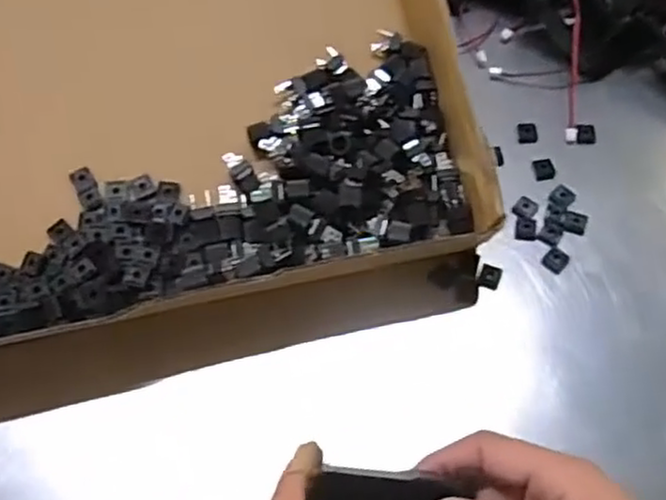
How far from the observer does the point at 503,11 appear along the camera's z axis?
0.528m

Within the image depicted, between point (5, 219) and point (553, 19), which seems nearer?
point (553, 19)

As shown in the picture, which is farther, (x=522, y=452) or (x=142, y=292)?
(x=142, y=292)

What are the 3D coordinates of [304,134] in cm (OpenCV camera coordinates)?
(-1.7, -7.0, 43.0)

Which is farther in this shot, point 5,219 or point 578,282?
point 5,219

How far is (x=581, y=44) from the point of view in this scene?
49.9 centimetres

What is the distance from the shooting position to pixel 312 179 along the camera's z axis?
16.28 inches

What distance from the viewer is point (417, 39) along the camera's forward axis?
0.458m

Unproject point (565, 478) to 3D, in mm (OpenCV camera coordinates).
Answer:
(94, 92, 284)

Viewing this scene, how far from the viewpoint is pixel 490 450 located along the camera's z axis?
30.1cm

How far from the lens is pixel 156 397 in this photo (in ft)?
1.374

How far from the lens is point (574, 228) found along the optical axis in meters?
0.439

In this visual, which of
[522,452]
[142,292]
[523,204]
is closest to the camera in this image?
[522,452]

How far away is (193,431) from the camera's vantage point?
415 millimetres

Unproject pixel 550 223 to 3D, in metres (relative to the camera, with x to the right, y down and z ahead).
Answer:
(0.137, -0.017, 0.444)

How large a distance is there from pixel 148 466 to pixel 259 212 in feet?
0.516

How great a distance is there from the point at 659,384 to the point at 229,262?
250 mm

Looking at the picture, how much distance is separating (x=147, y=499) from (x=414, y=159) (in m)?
0.248

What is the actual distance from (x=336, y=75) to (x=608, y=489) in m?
0.284

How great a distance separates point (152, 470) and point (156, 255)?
12.3cm

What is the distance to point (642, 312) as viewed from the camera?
0.417 meters

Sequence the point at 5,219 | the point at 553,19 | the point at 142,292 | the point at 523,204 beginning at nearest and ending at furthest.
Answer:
1. the point at 142,292
2. the point at 523,204
3. the point at 553,19
4. the point at 5,219
